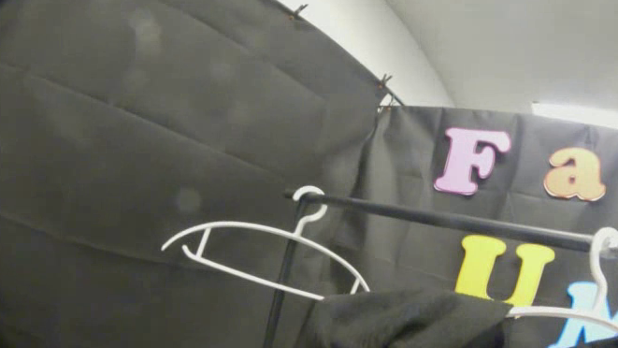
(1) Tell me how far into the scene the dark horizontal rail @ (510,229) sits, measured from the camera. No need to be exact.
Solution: approx. 10 in
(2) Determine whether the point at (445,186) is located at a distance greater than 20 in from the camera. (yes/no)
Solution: yes
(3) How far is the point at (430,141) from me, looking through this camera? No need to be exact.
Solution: approx. 50 in
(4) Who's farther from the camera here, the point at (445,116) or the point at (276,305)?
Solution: the point at (445,116)
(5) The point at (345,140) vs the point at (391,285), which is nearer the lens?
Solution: the point at (391,285)
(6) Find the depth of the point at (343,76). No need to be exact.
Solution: approx. 55 in
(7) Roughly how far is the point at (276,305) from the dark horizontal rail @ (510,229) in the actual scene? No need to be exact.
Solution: approx. 17 in
